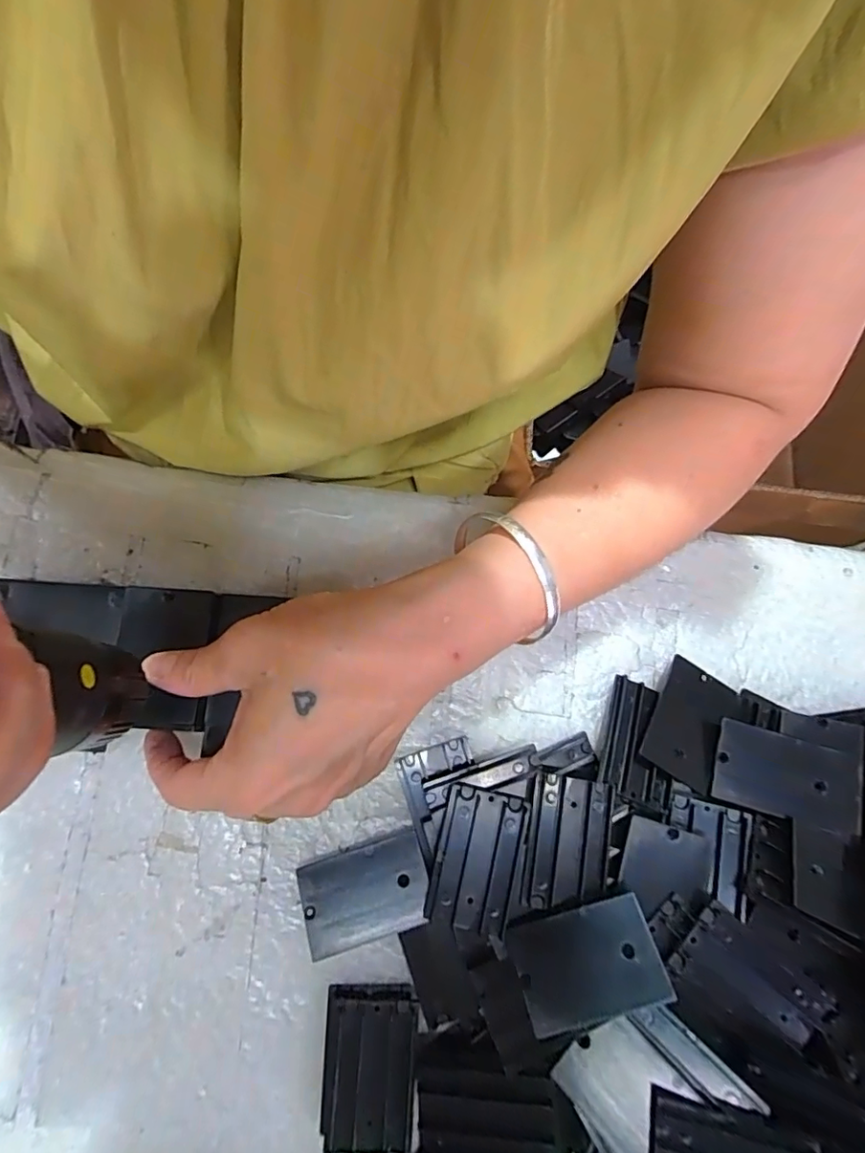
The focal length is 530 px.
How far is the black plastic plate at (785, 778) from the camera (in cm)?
24.1
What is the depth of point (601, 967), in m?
0.21
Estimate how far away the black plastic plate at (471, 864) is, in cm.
23.1
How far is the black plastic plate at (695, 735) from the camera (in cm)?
25.6
